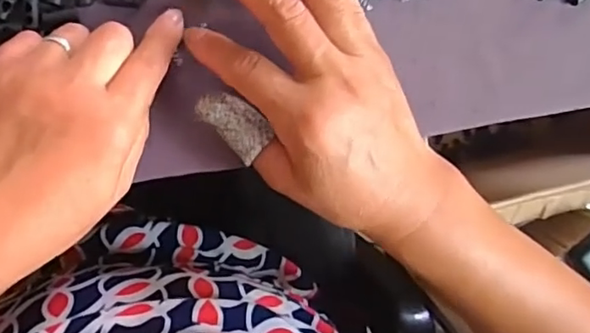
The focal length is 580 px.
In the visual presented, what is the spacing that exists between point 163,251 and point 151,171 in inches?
3.82

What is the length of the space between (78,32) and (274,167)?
0.12 metres

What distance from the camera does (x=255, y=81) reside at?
26.7 centimetres

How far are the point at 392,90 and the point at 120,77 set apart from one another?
13.3cm

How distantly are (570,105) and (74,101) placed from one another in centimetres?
29.7

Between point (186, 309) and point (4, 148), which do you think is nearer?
point (4, 148)

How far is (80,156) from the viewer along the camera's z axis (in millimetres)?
246

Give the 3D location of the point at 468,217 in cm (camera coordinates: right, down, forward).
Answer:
(8.9, 2.6, 31.0)

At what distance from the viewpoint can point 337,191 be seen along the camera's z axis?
0.28 meters

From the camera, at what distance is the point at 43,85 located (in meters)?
0.25

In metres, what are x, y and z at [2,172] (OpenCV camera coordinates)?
(-0.127, 0.003, 0.243)

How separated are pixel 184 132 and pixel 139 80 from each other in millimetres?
57

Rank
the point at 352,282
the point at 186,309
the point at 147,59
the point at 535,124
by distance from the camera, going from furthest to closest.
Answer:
1. the point at 535,124
2. the point at 352,282
3. the point at 186,309
4. the point at 147,59

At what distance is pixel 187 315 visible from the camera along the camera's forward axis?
0.30 metres

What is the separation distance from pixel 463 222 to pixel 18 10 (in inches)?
10.01

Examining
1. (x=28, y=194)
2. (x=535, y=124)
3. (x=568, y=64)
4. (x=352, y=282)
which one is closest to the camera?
(x=28, y=194)

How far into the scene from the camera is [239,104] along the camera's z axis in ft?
0.96

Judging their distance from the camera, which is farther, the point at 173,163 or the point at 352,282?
the point at 352,282

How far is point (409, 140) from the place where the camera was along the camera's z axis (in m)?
0.30

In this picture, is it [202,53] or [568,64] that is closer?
[202,53]

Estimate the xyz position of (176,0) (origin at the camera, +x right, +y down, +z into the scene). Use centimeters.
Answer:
(-6.5, -9.1, 30.8)

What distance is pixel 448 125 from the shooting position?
1.160ft

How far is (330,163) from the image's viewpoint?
0.896 feet
